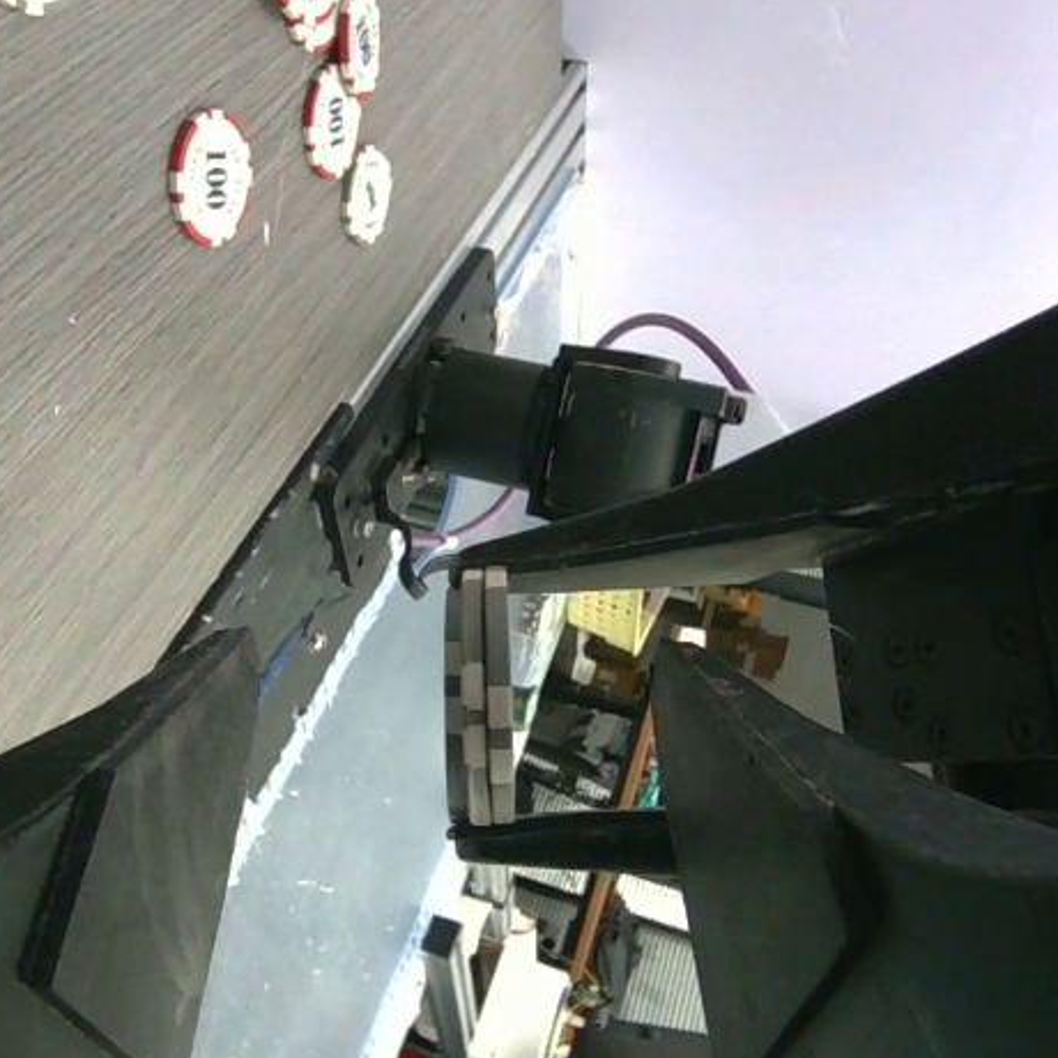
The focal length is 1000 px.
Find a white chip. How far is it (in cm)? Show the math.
Pixel: (369, 185)
Edges: (363, 242), (372, 146)
Span in the image = √((372 − 363)² + (242 − 146)²) = 96 px
Physical span ≈ 3.7 cm
Distance from the camera = focal length × physical span ÷ span in the image = 1000 × 3.7 ÷ 96 = 38.5 cm
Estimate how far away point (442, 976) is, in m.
0.822
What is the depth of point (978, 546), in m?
0.156
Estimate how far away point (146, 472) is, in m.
0.306
